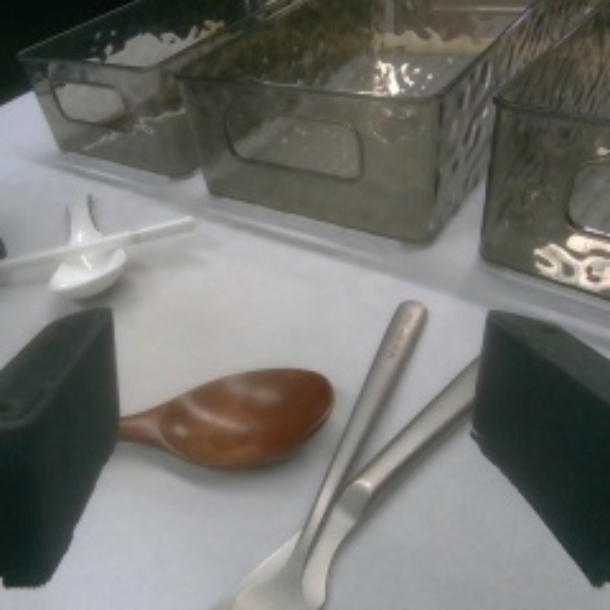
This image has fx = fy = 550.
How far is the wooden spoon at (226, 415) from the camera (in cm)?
20.6
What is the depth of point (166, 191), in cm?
36.8
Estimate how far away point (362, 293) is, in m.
0.260
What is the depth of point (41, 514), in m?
0.068
